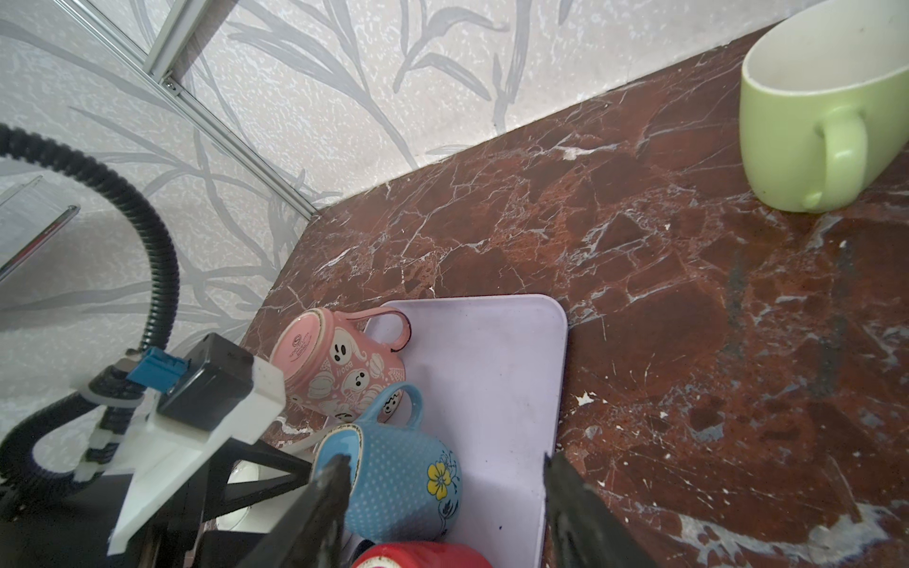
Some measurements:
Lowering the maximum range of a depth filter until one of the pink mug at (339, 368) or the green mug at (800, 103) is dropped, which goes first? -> The pink mug.
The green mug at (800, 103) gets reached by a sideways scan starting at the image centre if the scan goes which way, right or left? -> Right.
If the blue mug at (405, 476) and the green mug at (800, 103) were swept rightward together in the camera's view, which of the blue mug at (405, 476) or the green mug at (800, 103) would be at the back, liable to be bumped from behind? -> The blue mug.
